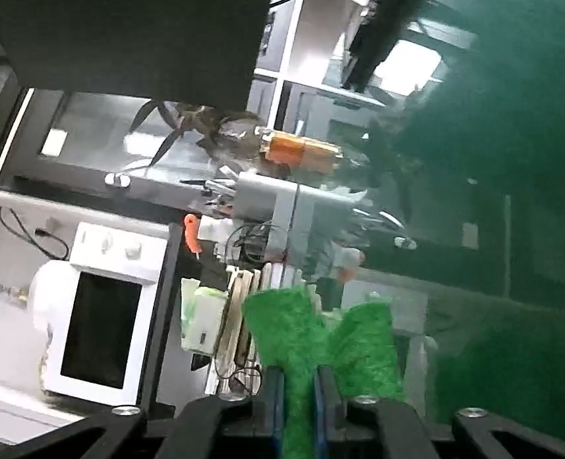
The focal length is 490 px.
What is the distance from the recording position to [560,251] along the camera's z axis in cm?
13.1

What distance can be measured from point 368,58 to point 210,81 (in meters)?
0.229

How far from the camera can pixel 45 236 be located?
1431 millimetres

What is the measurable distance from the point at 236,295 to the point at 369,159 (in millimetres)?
397

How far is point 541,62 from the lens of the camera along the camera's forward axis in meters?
0.156

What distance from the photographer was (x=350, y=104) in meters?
0.483

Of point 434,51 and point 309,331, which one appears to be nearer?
point 309,331

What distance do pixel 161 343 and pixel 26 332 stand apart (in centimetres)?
56.1

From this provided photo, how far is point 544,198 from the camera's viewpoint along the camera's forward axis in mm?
143

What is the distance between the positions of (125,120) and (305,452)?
1.495 m

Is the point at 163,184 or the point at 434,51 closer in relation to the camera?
the point at 434,51

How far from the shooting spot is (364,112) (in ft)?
1.367

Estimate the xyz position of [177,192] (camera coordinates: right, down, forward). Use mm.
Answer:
(-299, -106, 1377)

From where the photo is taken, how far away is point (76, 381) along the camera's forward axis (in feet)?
3.518

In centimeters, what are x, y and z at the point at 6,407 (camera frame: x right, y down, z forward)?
(-64.2, 40.0, 95.6)

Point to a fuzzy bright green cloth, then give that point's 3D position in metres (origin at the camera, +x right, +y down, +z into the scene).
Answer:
[302,343], at (0.006, 0.036, 0.152)

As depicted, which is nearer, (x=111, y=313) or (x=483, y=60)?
(x=483, y=60)

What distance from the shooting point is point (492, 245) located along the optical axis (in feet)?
0.565
